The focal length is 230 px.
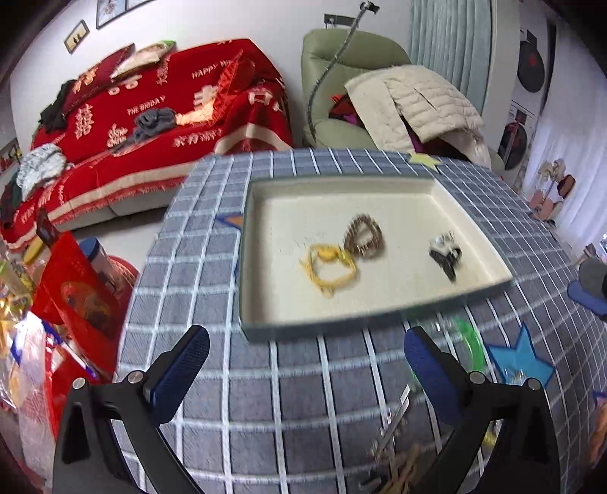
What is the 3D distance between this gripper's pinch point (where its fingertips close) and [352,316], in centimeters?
4.5

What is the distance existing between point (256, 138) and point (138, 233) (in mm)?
854

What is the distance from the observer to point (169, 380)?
0.066 m

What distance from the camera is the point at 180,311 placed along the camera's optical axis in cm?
19.7

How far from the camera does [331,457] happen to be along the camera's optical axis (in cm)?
12.0

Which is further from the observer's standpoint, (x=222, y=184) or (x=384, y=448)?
(x=222, y=184)

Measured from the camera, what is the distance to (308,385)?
0.158m

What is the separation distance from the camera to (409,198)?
0.330 m

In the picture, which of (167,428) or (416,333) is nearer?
(416,333)

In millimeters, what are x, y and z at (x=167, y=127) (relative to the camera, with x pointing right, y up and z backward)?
(-738, 703, -936)

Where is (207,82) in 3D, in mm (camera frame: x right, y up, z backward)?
(-607, 1093, -1042)

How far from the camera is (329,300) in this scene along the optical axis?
20.8cm

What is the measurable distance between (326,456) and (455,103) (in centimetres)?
94.8

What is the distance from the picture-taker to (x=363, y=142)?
65.1 centimetres

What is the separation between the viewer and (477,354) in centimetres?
15.7

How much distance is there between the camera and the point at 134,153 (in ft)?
2.661

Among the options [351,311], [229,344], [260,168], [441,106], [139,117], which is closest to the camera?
[229,344]

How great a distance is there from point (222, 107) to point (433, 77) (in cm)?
90.6

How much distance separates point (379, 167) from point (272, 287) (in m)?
0.320

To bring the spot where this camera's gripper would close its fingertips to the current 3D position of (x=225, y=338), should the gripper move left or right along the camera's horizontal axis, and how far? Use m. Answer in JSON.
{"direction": "left", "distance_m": 0.068}

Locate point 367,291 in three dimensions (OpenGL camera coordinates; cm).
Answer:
(5.8, -2.9, -21.3)

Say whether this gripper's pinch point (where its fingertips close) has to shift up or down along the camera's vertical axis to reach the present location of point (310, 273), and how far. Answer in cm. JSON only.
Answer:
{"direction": "up", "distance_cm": 2.3}

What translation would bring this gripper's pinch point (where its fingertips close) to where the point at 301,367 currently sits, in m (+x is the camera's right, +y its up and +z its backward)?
(-0.004, -0.048, -0.038)

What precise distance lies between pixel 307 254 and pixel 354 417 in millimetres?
163

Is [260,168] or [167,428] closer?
[167,428]

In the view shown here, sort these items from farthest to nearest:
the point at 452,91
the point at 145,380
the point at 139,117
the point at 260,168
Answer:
the point at 139,117
the point at 452,91
the point at 260,168
the point at 145,380

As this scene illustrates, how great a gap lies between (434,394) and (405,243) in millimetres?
212
